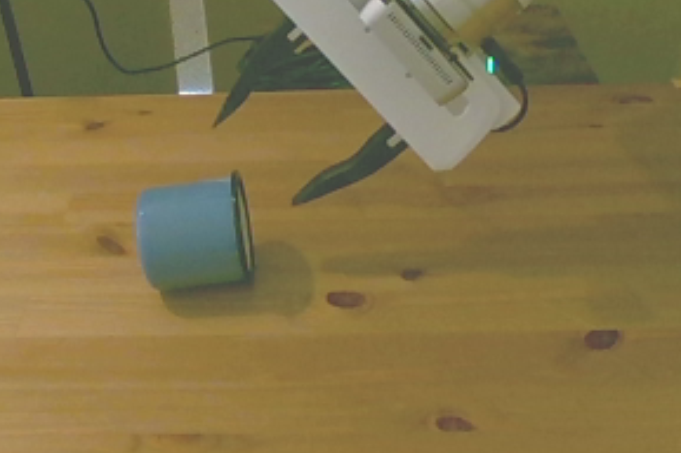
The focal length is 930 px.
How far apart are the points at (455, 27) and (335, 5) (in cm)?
8.5
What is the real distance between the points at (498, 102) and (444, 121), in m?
0.041
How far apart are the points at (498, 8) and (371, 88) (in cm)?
10.6
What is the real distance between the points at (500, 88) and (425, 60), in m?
0.059
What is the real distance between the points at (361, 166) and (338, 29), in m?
0.107
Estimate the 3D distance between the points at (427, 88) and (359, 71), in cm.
5.1
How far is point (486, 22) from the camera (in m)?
0.634
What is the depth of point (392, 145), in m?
0.691
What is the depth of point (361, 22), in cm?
65.4
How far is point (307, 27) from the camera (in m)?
0.657
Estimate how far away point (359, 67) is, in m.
0.664
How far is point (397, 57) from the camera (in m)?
0.662
